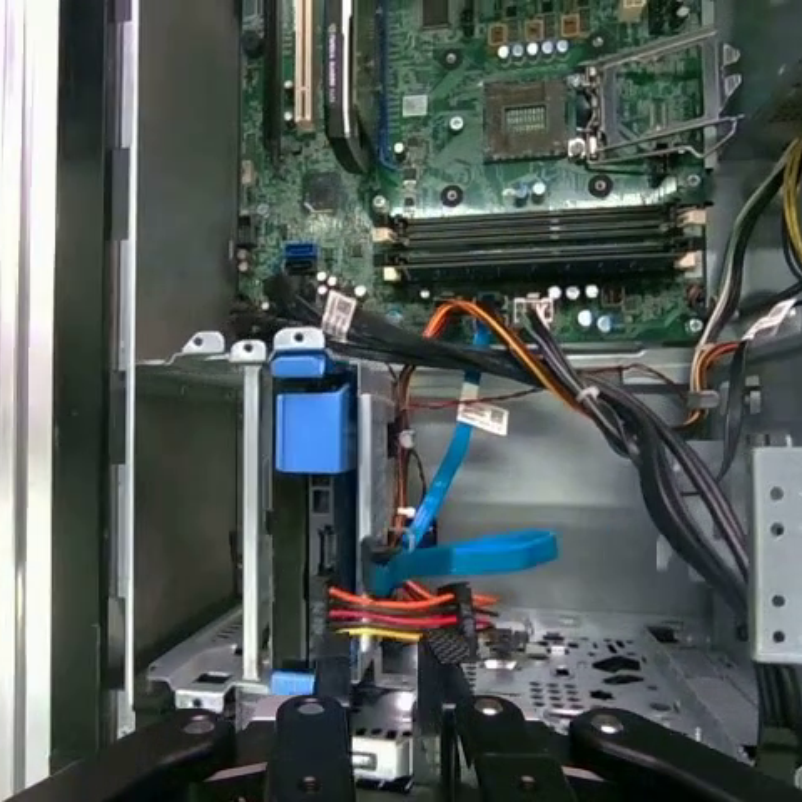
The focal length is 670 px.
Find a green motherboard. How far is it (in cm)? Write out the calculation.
Position in the image: (473, 112)
Edges: (242, 168), (708, 173)
Size in the image = √((708 - 242)² + (173 - 168)²) = 466 px
True size ≈ 24.5 cm
Depth = focal length · true size / size in the image = 670 · 24.5 / 466 = 35.2 cm
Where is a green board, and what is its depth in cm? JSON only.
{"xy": [436, 71], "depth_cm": 35.8}
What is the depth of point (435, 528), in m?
0.362
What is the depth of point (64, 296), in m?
0.223
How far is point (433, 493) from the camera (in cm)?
30.2
